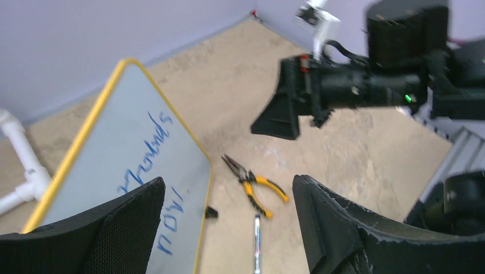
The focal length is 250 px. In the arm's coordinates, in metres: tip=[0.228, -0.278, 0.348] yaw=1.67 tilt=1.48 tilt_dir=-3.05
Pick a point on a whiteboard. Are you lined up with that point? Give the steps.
Whiteboard: at (135, 145)
Spot straight below the gripper: (233, 269)
Error right in the image: about -0.114 m
Error up in the image: about 0.095 m
Image right, in the arm's axes = (cos(yaw), sin(yaw)) = (cos(1.67), sin(1.67)) = (-0.099, 0.995)
Image up, in the arm's axes = (-sin(yaw), cos(yaw)) = (-0.995, -0.099)
Move = error right * image right + error up * image up = -0.114 * (-0.099, 0.995) + 0.095 * (-0.995, -0.099) = (-0.083, -0.123) m
Target = tip + move = (0.228, -0.278) + (-0.083, -0.123) = (0.145, -0.401) m
Distance to move = sqrt((-0.083)^2 + (-0.123)^2) = 0.148 m
Lined up (within 0.02 m)? 0.148 >= 0.02, so no
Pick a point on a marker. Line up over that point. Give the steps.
Marker: at (257, 218)
Spot straight below the gripper: (233, 269)
Error right in the image: about 0.043 m
Error up in the image: about 0.086 m
Image right, in the arm's axes = (cos(yaw), sin(yaw)) = (cos(1.67), sin(1.67)) = (-0.099, 0.995)
Image up, in the arm's axes = (-sin(yaw), cos(yaw)) = (-0.995, -0.099)
Move = error right * image right + error up * image up = 0.043 * (-0.099, 0.995) + 0.086 * (-0.995, -0.099) = (-0.090, 0.034) m
Target = tip + move = (0.228, -0.278) + (-0.090, 0.034) = (0.138, -0.244) m
Distance to move = sqrt((-0.090)^2 + 0.034^2) = 0.096 m
Lined up to begin with (within 0.02 m)? 0.096 >= 0.02, so no
